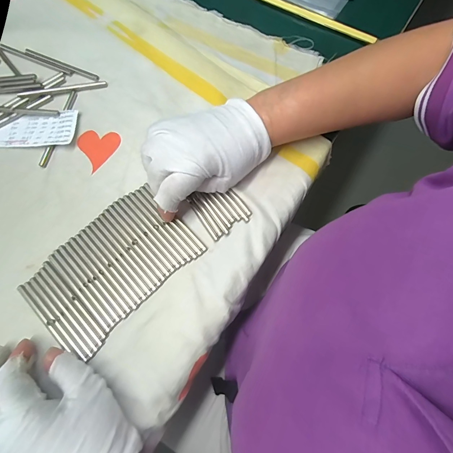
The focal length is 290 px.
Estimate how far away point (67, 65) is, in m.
0.325
